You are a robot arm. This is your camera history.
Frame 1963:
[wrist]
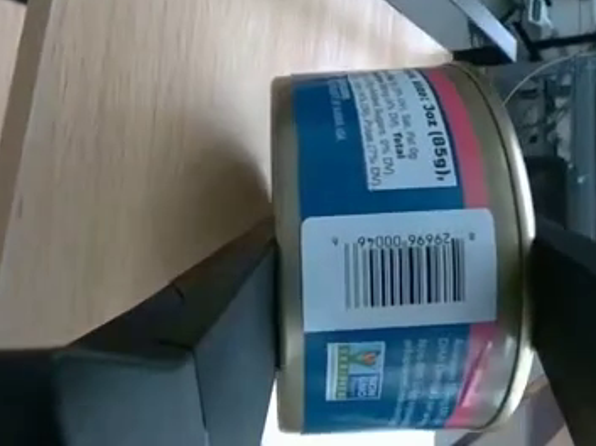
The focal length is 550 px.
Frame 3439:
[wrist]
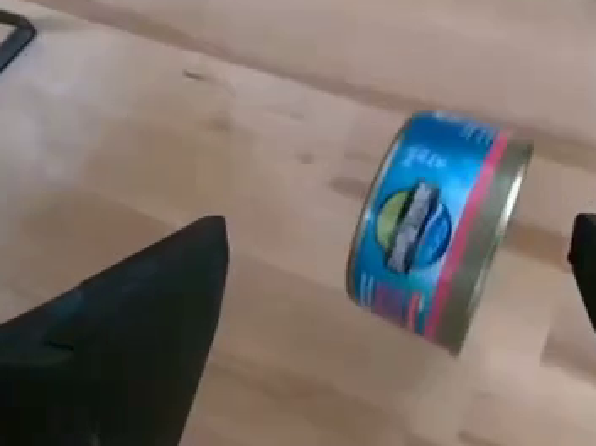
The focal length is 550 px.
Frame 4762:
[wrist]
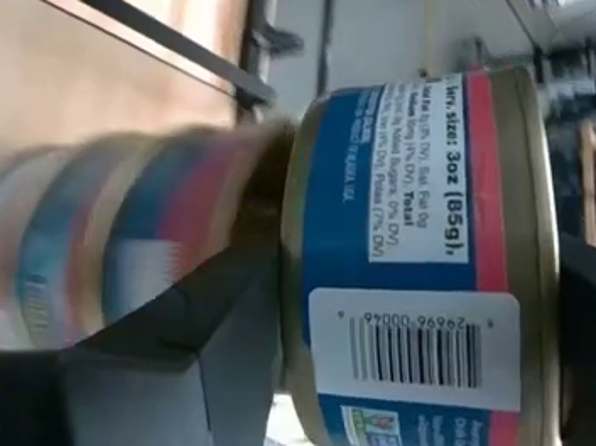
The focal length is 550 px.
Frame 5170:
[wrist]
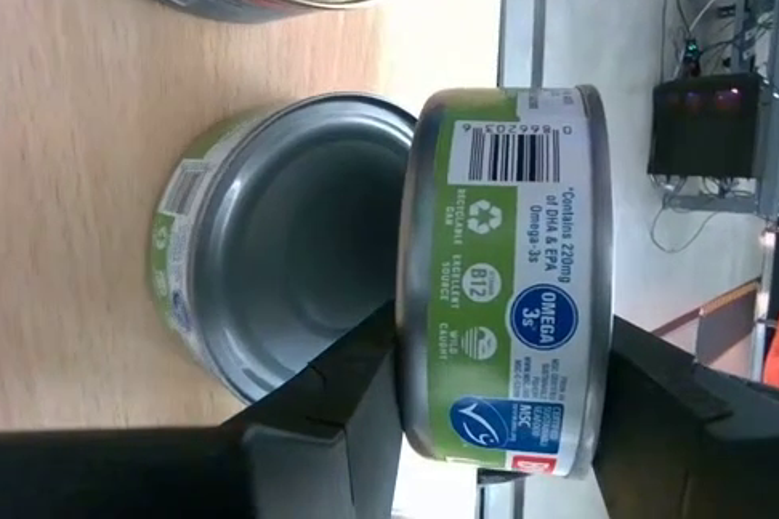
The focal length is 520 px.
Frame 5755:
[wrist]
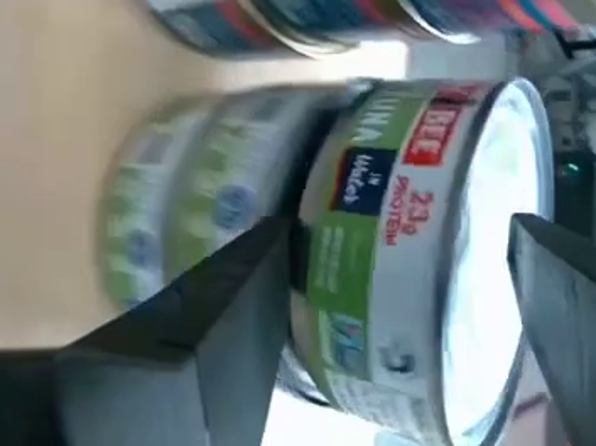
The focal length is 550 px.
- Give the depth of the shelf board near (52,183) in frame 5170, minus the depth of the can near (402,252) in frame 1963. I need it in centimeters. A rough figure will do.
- 14 centimeters.
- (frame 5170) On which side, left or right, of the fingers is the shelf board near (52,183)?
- Left.
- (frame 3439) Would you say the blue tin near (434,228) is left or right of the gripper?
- Right.
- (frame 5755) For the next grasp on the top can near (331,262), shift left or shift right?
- Left.
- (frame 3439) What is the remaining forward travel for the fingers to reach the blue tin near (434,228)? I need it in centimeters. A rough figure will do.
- 5 centimeters.
